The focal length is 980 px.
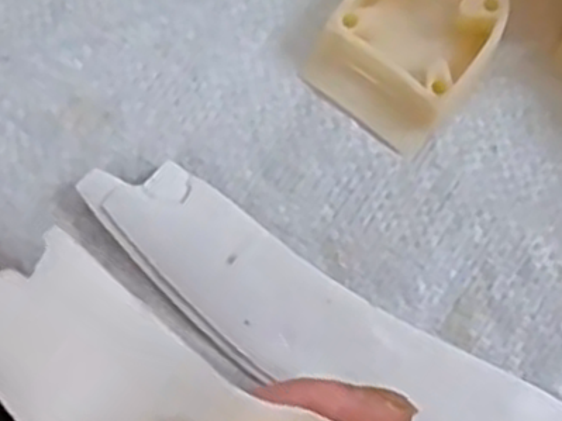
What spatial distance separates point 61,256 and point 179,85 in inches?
5.92

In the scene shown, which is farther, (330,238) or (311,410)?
(330,238)

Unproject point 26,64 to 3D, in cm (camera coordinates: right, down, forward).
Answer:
(-8.0, -4.6, 30.5)

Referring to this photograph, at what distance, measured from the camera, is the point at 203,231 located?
0.950 feet

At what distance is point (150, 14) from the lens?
0.312 m

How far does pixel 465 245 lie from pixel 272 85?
7.8 centimetres

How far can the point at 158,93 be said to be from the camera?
30.7cm

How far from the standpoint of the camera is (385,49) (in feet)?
1.004

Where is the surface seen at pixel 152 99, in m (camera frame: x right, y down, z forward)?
(-0.040, -0.035, 0.306)

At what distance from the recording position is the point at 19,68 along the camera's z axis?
305mm

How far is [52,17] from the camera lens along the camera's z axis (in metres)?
0.309

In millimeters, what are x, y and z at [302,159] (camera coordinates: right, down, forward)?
(7, -16, 304)

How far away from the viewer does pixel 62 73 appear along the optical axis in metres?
0.305

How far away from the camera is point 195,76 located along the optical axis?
0.309 metres

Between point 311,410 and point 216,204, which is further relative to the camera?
point 216,204

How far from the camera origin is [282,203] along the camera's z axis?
300 millimetres

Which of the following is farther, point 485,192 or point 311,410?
point 485,192

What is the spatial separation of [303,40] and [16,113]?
0.306 feet

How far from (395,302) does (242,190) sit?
0.187 feet

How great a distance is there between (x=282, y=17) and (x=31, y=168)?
93 mm

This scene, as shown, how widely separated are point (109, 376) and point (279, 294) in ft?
0.417
